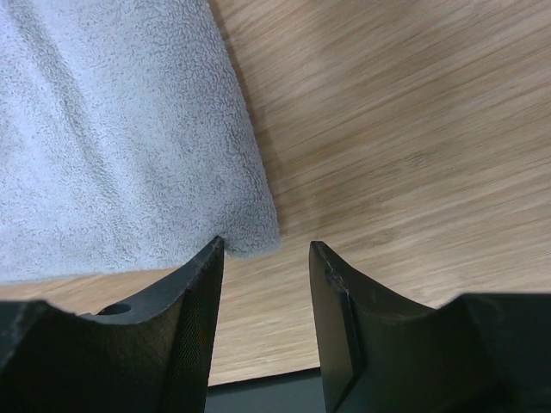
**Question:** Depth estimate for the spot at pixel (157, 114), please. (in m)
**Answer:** 0.140

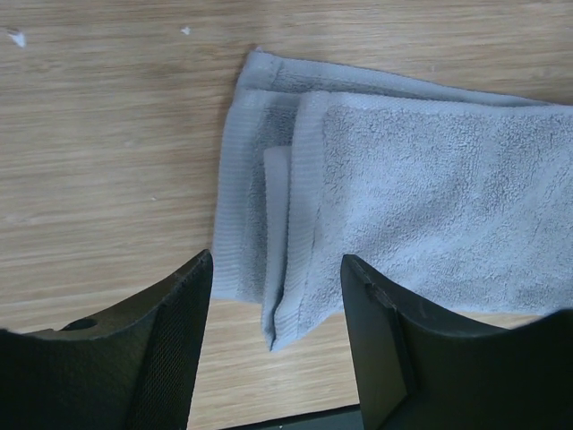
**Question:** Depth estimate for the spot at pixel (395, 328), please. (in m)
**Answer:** 0.082

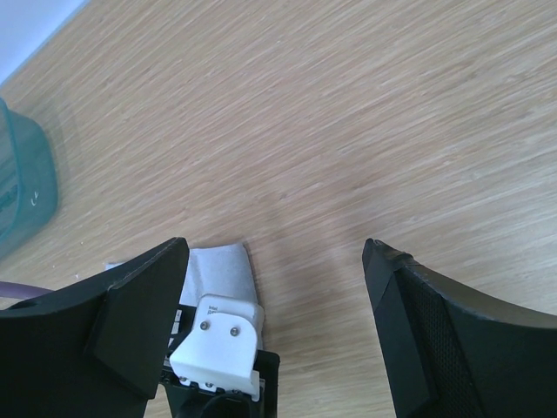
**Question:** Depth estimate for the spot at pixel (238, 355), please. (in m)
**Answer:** 0.204

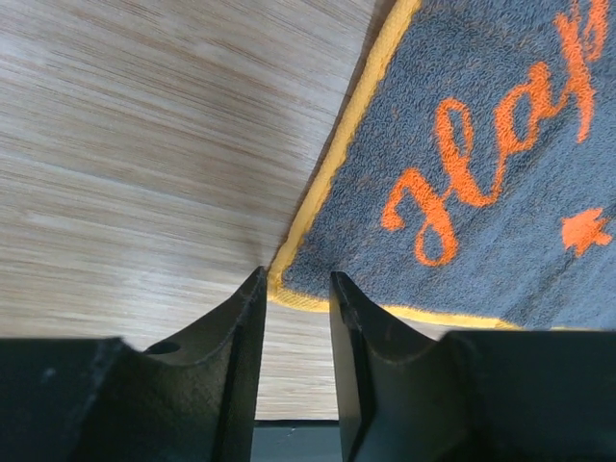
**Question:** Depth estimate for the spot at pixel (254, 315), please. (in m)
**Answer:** 0.118

